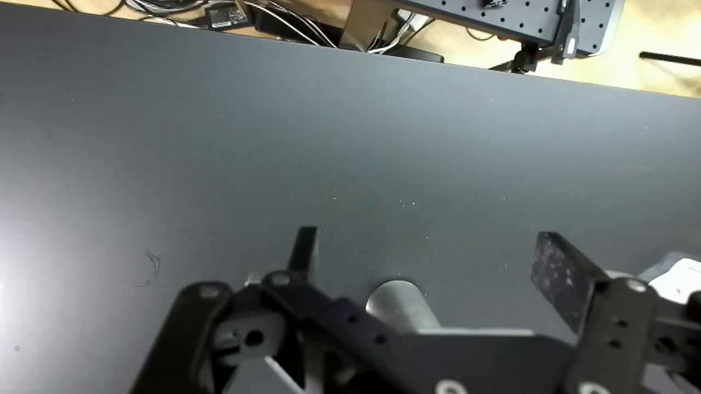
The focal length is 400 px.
Give an estimate of the distance between the perforated grey board at (510, 19) and point (415, 189).
A. 14 inches B. 108 inches C. 27 inches D. 54 inches
A
For this image, determine the depth of the perforated grey board at (510, 19).
A. 27 inches B. 50 inches
A
How far off is point (364, 117) from whoever took this picture?
A. 47 inches B. 6 inches C. 11 inches D. 23 inches
D
Could you check which is nearer to the camera, point (415, 189) or point (217, 302)?
A. point (415, 189) B. point (217, 302)
B
Find the distance between point (505, 184) and the camera.
A. 16 inches B. 25 inches
B
Distance, point (271, 196) to point (217, 302)?
A. 2 inches B. 20 inches C. 5 inches D. 10 inches
B
